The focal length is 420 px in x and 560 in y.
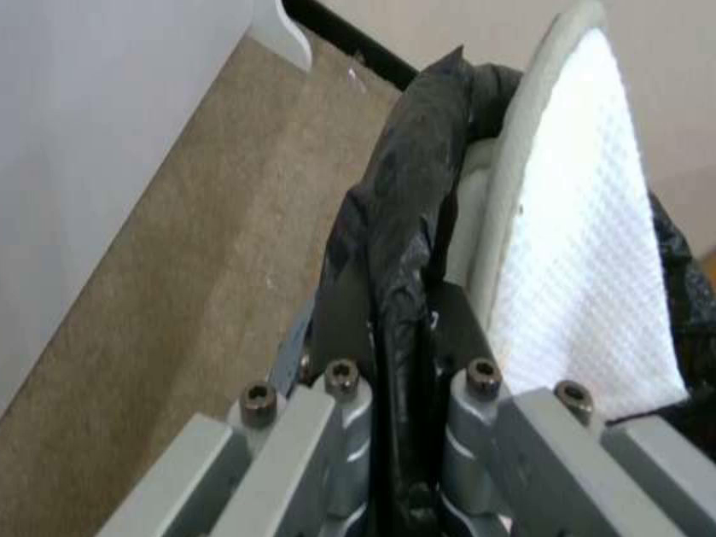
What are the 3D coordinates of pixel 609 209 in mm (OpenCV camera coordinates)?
(86, -15, 146)

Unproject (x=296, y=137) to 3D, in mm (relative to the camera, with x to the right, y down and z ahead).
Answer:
(-112, -179, 766)

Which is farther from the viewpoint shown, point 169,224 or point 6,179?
point 169,224

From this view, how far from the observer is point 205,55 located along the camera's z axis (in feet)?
2.137

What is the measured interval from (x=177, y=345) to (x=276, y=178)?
27.3 cm

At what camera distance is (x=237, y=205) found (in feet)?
2.146

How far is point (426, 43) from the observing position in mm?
887

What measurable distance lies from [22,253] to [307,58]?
0.594m

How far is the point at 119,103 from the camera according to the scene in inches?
17.85

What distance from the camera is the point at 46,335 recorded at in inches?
18.10

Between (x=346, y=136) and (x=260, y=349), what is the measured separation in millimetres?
386

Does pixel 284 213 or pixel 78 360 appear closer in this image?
pixel 78 360

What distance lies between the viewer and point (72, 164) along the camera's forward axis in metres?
0.404

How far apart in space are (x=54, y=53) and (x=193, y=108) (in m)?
0.355

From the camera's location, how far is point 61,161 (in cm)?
38.5

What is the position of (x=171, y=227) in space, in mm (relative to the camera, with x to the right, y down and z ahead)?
(-267, -44, 592)

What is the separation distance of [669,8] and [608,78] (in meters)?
0.822

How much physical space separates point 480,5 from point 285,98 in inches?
15.69

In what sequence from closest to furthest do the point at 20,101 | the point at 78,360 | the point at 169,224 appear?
1. the point at 20,101
2. the point at 78,360
3. the point at 169,224

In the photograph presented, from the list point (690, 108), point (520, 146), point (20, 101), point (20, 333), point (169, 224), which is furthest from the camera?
point (690, 108)

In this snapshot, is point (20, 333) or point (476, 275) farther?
point (20, 333)

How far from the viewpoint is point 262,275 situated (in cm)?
62.1

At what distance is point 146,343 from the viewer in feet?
1.691
